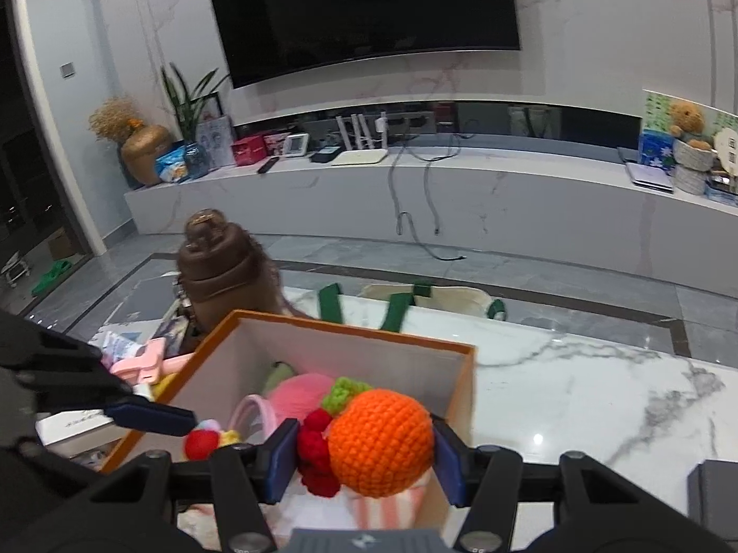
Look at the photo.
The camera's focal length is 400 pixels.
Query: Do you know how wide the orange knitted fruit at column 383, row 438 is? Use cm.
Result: Maybe 3.4 cm.
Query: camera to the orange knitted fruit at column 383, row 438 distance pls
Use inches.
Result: 4.7 in, roughly.
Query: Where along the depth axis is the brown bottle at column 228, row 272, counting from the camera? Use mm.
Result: Around 421 mm.
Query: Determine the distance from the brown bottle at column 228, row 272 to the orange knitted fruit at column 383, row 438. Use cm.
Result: roughly 35.7 cm
